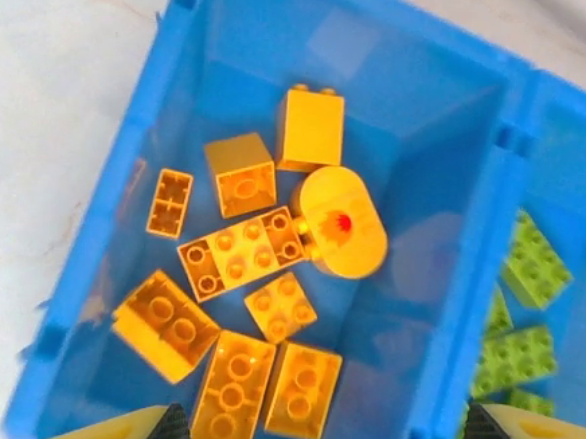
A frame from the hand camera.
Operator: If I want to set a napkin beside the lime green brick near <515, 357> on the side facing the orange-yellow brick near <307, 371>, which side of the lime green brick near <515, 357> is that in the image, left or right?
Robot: left
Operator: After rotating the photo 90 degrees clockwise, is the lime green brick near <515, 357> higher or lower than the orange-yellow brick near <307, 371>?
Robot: lower
